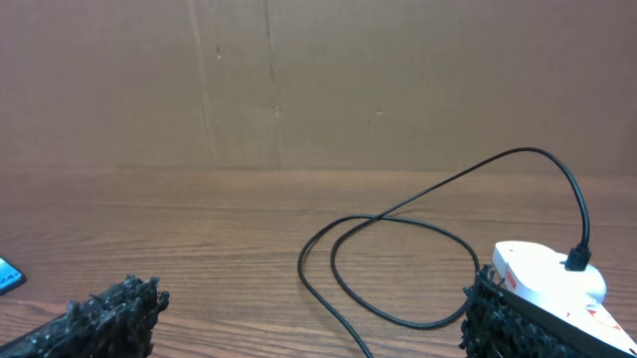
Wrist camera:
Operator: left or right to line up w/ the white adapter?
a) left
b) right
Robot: b) right
